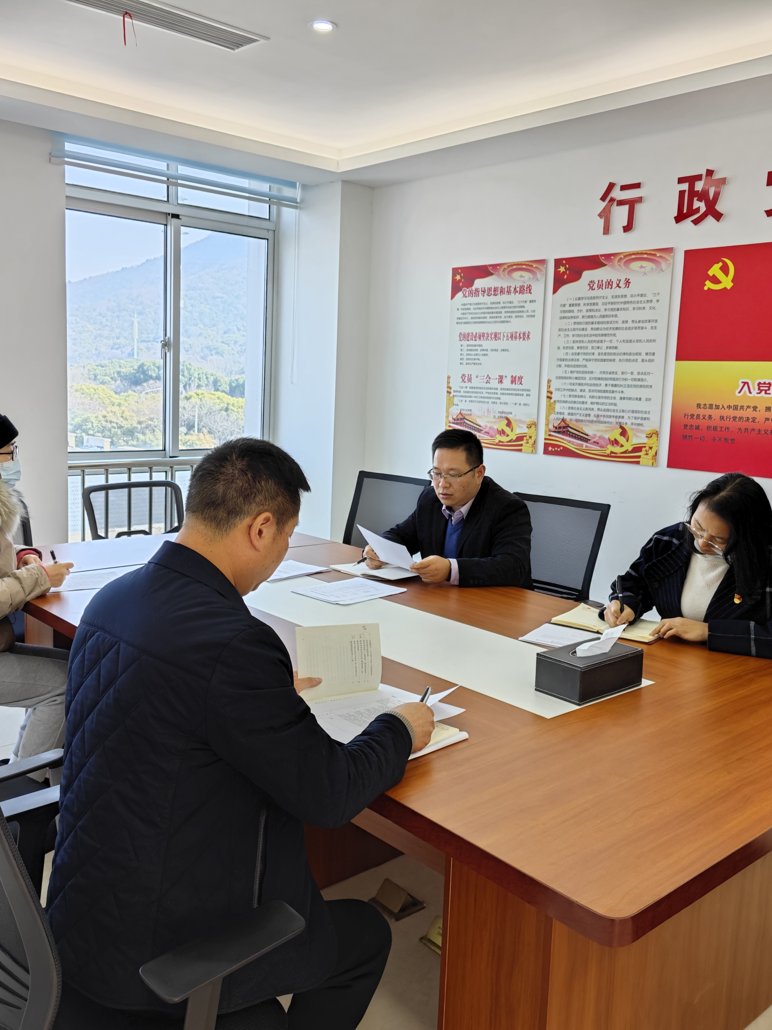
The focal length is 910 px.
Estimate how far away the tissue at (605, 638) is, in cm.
200.0
